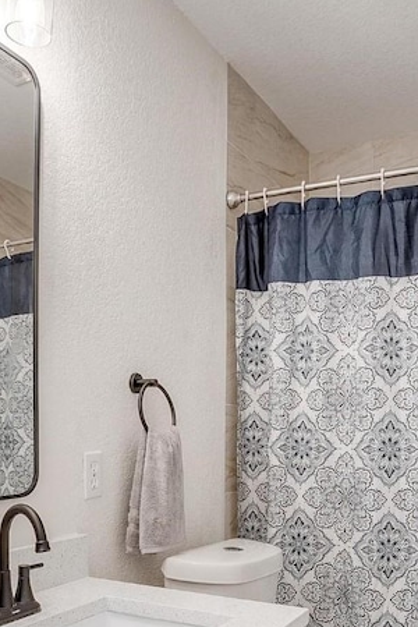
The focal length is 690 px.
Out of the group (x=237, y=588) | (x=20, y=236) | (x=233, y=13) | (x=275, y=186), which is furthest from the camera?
(x=275, y=186)

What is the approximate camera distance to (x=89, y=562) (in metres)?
1.57

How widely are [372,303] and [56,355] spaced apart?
112 centimetres

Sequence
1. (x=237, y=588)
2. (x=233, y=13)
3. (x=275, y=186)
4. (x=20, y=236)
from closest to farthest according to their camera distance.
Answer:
1. (x=20, y=236)
2. (x=237, y=588)
3. (x=233, y=13)
4. (x=275, y=186)

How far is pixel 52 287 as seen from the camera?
5.10 feet

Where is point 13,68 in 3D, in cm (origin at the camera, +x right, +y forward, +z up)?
(-39, 149, 47)

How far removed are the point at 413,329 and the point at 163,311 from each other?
2.60ft

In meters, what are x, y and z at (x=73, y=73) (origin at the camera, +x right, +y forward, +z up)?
(-0.31, 1.70, 0.53)

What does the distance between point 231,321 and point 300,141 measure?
106 cm

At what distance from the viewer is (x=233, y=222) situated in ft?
8.06

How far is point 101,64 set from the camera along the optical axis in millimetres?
1812

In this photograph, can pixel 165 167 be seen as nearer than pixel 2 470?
No

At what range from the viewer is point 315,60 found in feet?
8.19

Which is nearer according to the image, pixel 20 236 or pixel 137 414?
pixel 20 236

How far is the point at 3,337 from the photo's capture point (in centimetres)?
136

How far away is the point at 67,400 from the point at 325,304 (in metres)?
1.05

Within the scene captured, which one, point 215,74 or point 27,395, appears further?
point 215,74

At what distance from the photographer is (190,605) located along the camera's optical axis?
124cm

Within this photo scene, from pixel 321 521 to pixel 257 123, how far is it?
1455 mm

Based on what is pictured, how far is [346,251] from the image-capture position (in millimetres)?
2315

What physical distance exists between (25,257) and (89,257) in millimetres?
252

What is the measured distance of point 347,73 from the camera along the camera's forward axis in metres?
2.58

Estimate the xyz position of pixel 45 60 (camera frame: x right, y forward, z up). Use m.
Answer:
(-0.35, 1.61, 0.53)
